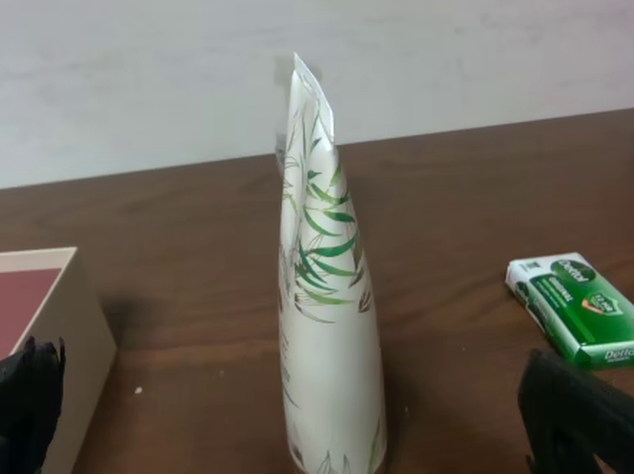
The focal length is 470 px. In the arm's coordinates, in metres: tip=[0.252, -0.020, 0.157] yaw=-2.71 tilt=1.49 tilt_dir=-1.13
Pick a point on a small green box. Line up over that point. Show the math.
Small green box: pixel (601, 332)
Going straight down, the gripper lands: below the picture
Error right in the picture ~ 0.165 m
Error up in the picture ~ 0.141 m
Picture right, in the arm's axes = (cos(yaw), sin(yaw)) = (cos(-2.71), sin(-2.71)) = (-0.908, -0.418)
Picture up, in the arm's axes = (-sin(yaw), cos(yaw)) = (0.418, -0.908)
Move = error right * picture right + error up * picture up = 0.165 * (-0.908, -0.418) + 0.141 * (0.418, -0.908) = (-0.091, -0.197) m
Goal = tip + move = (0.252, -0.020) + (-0.091, -0.197) = (0.161, -0.217) m
Length of the move = sqrt((-0.091)**2 + (-0.197)**2) = 0.217 m
Lined up already (within 0.02 m)? 0.217 >= 0.02, so no
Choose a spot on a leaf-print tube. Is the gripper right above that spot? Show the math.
Leaf-print tube: pixel (329, 338)
Going straight down, the gripper lands: below the picture
Error right in the picture ~ 0.007 m
Error up in the picture ~ 0.065 m
Picture right, in the arm's axes = (cos(yaw), sin(yaw)) = (cos(-2.71), sin(-2.71)) = (-0.908, -0.418)
Picture up, in the arm's axes = (-sin(yaw), cos(yaw)) = (0.418, -0.908)
Move = error right * picture right + error up * picture up = 0.007 * (-0.908, -0.418) + 0.065 * (0.418, -0.908) = (0.021, -0.062) m
Goal = tip + move = (0.252, -0.020) + (0.021, -0.062) = (0.273, -0.082) m
Length of the move = sqrt(0.021**2 + (-0.062)**2) = 0.065 m
Lined up (within 0.02 m)? 0.065 >= 0.02, so no
